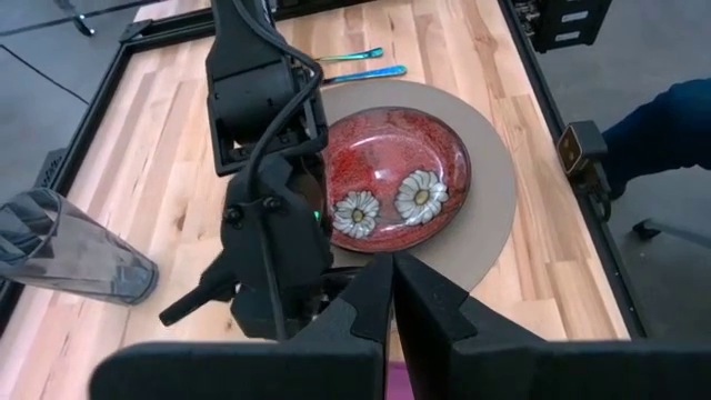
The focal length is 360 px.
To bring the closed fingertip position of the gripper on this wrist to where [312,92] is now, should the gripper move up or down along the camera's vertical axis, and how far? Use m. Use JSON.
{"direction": "up", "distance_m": 0.097}

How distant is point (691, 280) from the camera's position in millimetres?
1030

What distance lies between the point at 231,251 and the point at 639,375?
217mm

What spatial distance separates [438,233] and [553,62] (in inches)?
56.54

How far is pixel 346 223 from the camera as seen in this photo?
1.437 ft

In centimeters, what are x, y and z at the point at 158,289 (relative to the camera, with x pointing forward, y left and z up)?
(45.2, 25.3, -10.9)

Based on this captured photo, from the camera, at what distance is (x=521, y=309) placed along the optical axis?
361mm

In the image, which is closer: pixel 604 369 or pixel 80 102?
pixel 604 369

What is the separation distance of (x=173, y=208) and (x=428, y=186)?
14.17 inches

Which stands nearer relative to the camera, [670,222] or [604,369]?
[604,369]

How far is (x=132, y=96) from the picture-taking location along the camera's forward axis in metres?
0.672

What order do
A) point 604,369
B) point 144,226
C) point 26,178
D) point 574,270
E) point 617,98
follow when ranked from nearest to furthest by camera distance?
point 604,369 → point 574,270 → point 144,226 → point 617,98 → point 26,178

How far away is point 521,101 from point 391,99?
182 millimetres

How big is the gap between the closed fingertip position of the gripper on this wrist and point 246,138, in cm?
19.6

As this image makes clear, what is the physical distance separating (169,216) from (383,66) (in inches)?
15.71

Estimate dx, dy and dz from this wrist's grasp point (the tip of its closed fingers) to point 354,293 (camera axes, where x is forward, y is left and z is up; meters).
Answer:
(-0.035, 0.011, 0.000)

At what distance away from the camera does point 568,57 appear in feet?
4.889

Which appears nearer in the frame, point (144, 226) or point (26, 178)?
point (144, 226)

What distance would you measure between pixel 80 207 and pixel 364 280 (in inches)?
25.19

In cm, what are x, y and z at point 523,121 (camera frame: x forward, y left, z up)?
(47.5, -22.0, 10.9)

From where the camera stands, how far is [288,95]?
0.829 feet

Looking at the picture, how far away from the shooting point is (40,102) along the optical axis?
225.9 centimetres

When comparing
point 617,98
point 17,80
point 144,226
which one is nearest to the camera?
point 144,226

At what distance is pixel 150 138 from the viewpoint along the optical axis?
1.974ft

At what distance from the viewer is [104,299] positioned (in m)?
0.415

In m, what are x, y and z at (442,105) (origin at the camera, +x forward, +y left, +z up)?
(0.515, -0.121, 0.141)

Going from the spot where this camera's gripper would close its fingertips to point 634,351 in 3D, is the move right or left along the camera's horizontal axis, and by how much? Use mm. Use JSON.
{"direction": "right", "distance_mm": 17}
